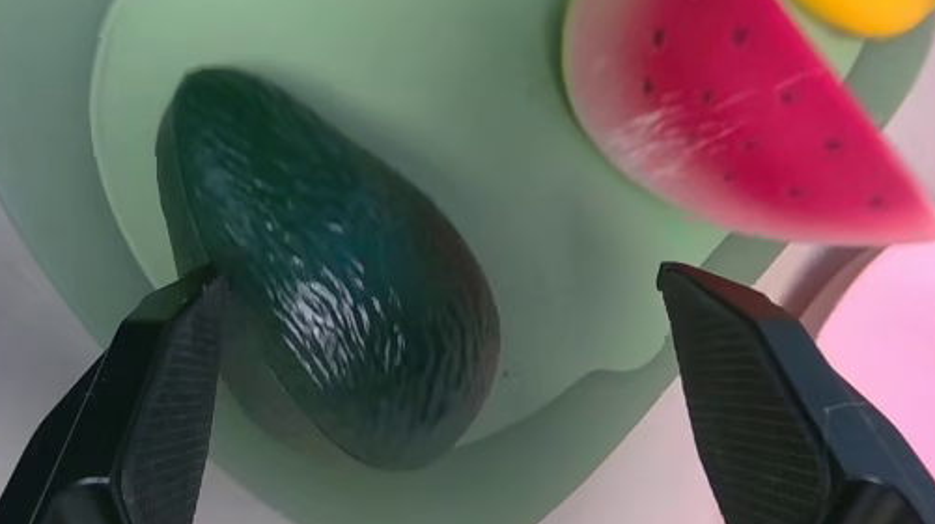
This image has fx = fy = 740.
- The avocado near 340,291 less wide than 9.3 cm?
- Yep
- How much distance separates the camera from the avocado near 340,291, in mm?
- Somewhere near 129 mm.
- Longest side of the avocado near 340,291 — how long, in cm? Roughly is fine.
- That's around 9 cm.
